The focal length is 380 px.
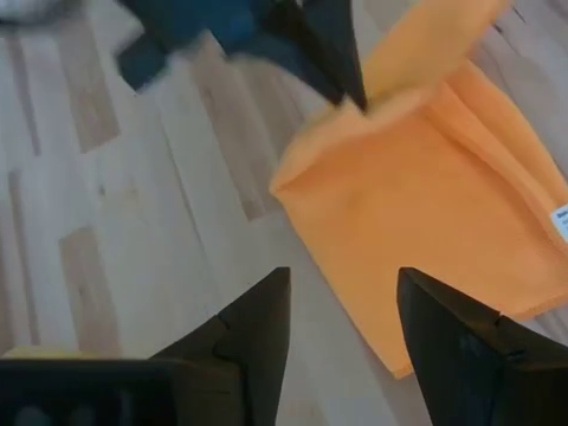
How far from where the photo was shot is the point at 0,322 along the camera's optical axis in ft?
1.189

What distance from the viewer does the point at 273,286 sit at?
90 millimetres

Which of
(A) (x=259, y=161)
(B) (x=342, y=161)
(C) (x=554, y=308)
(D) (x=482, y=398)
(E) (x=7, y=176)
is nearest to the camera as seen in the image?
(D) (x=482, y=398)

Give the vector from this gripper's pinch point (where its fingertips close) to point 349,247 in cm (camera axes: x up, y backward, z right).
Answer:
(-0.7, -17.9, 3.2)

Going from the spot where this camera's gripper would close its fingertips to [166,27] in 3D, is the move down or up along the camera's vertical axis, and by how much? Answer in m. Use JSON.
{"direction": "up", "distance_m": 0.105}

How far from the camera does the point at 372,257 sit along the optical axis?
0.281 m

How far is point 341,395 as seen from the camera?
0.264 m

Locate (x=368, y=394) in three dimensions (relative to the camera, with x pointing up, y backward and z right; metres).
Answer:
(-0.124, -0.259, 0.058)

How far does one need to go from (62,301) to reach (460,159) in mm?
357

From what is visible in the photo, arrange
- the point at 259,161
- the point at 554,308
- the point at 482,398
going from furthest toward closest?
the point at 259,161 > the point at 554,308 > the point at 482,398

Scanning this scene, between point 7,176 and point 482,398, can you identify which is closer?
point 482,398

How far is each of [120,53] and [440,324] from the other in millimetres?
189

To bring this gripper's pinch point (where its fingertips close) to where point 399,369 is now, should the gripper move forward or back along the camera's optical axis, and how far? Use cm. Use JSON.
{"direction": "forward", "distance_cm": 14.7}

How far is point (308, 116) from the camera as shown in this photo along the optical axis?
1.094ft

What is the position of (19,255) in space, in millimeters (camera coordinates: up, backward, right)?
(-40, -378, -250)

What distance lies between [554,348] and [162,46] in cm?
19.0

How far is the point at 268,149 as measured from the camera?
0.335 meters

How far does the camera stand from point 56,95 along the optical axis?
428 mm

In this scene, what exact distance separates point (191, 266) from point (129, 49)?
7.22 inches

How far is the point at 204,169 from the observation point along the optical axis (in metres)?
0.348

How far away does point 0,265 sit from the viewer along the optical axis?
1.251 ft

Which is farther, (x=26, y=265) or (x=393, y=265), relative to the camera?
(x=26, y=265)

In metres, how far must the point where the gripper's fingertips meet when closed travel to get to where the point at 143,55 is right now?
0.151

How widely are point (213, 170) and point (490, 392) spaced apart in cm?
30.8

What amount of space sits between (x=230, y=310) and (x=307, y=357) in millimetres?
219

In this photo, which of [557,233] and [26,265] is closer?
[557,233]

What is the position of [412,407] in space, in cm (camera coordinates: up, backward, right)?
(-13.0, -24.9, 8.6)
